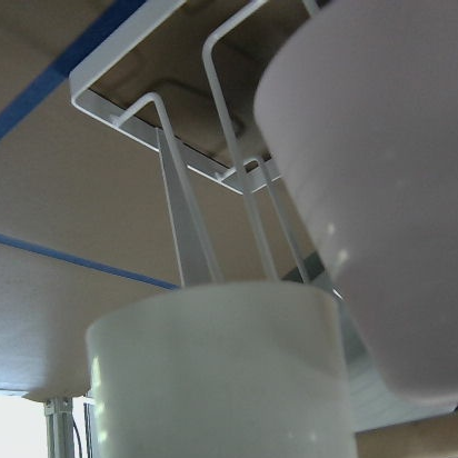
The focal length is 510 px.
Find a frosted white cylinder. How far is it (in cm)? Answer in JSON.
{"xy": [218, 380], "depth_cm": 10.1}
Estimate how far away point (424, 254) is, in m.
0.10
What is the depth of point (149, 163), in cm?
28.9
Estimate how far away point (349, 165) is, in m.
0.10
